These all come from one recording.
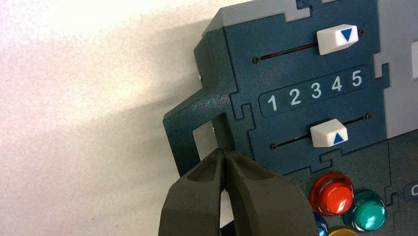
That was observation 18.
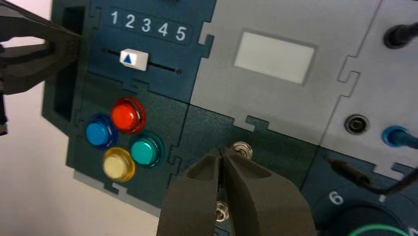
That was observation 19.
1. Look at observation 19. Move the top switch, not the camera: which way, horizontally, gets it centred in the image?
right
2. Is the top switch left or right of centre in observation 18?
right
